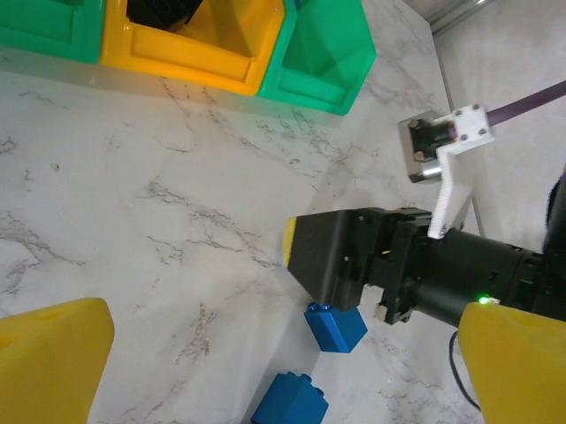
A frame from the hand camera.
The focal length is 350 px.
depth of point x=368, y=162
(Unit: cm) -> Point x=368, y=162 sits 42.6 cm from the camera.
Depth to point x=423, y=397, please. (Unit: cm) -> Point x=423, y=397 sits 37.6 cm from the camera.
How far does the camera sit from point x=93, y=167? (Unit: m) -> The depth of point x=93, y=167 is 0.221 m.
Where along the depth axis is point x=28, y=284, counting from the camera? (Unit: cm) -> The distance between the lens and point x=28, y=284 is 18.4 cm.
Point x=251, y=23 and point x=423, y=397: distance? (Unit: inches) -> The Euclidean distance from point x=251, y=23 to point x=423, y=397 measures 16.1 in.
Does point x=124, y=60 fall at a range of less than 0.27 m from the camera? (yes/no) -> yes
